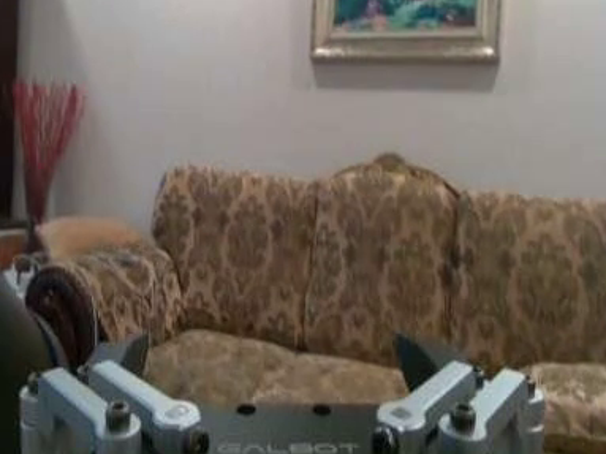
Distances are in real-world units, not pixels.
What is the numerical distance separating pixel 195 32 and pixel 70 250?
1.047 meters

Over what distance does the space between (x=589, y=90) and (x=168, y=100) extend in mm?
1915

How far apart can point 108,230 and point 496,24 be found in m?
1.864

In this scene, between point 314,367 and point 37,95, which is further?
point 37,95

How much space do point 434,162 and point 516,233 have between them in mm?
481

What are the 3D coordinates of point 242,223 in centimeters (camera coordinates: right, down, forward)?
(-26.7, -1.4, 222.2)

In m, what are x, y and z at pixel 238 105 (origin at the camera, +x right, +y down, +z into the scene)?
(-0.332, -0.463, 2.540)

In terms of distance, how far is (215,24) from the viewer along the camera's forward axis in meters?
2.552

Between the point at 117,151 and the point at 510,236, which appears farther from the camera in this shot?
the point at 117,151

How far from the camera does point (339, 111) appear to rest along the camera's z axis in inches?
95.30

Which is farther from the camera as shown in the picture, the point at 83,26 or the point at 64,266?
the point at 83,26

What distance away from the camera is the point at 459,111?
7.530ft

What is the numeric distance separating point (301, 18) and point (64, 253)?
4.489 ft

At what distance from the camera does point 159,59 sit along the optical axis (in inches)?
103.68

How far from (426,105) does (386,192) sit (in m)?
0.423

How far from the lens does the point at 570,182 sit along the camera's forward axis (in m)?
2.206

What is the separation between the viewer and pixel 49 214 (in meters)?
2.821

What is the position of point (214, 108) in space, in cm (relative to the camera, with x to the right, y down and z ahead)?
(-45.8, -45.8, 257.0)

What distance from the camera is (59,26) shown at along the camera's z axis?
2.780 metres

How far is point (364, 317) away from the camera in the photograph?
2.056m

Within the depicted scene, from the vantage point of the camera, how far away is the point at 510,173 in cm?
225.7
